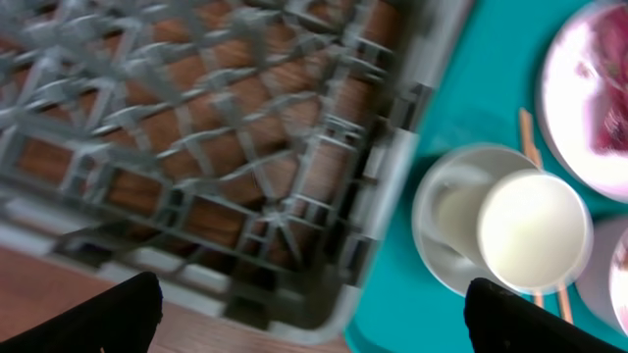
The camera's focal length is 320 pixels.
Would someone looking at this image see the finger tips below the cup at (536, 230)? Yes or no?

Yes.

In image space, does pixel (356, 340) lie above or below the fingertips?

Below.

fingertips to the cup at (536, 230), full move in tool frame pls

5.7 in right / 1.9 in down / 3.9 in forward.

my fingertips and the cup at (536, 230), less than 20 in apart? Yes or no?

Yes.

